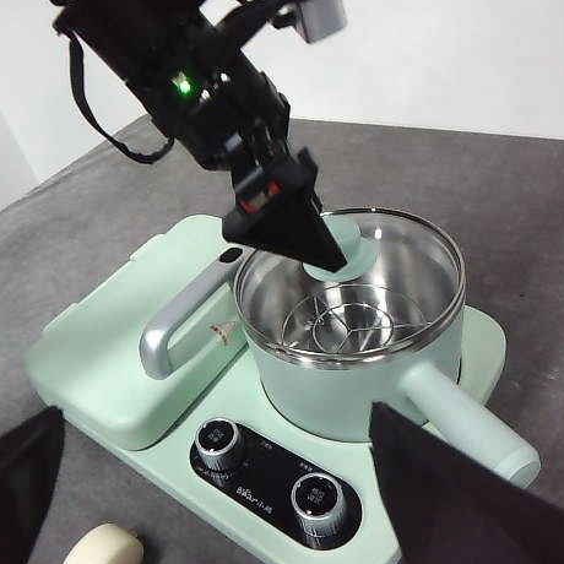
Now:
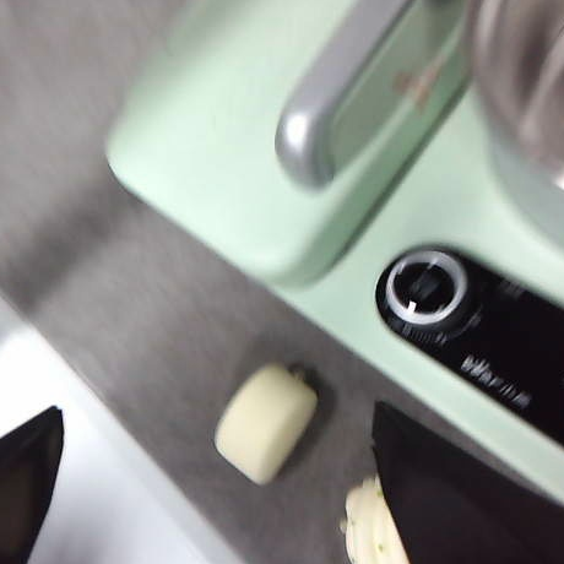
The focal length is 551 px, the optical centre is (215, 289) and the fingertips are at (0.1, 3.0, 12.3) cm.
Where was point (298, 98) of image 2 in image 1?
[155, 321]
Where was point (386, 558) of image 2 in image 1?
out of view
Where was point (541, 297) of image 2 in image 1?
[282, 448]
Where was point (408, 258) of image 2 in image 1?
[209, 420]
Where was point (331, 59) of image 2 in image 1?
[176, 306]
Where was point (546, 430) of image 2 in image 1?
[279, 526]
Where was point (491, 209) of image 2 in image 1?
[260, 402]
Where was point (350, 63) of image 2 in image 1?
[185, 308]
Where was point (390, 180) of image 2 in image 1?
[205, 387]
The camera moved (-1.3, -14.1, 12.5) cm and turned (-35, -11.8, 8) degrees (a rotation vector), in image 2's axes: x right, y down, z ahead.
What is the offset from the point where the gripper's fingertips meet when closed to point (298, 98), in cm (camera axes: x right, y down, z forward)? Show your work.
In image 1: (155, 321)
Lens distortion: small
Without the rotation = (155, 321) rotated by (35, 11.8, -8) degrees = (251, -50)
Disparity in y = -50 - 98 = -148 px
Pixels from centre = -50 - 289 = -339 px
Depth = (focal length · move down - pixels from centre · move ahead) / disparity = (551 · (-14.1) - (-339) · 12.5) / (-148) = (-7769.1 - (-4237.5)) / (-148) = -3531.6 / (-148) = 23.9 cm
Right of the camera = (x - centre x) · depth / focal length = (298 - 215) · 23.9 / 551 = 3.6 cm
Down from the camera = (y - centre y) · depth / focal length = (98 - 289) · 23.9 / 551 = -8.3 cm
From the fingertips = (right, down, depth) - fingertips = (3.6, -8.3, 23.9) - (0.1, 3.0, 12.3) = (3.5, -11.3, 11.6) cm
Is that point where the fingertips would close? no
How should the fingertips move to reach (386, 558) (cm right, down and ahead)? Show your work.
In image 1: out of view, so can't triangulate
Depth by eye ≈ 26.7 cm
Right of the camera ≈ 8.2 cm
Down from the camera ≈ 12.9 cm
From the fingertips = (right, down, depth) - fingertips = (8.2, 12.9, 26.7) - (0.1, 3.0, 12.3) = (8.1, 9.9, 14.4) cm
Is that point where the fingertips would close? no
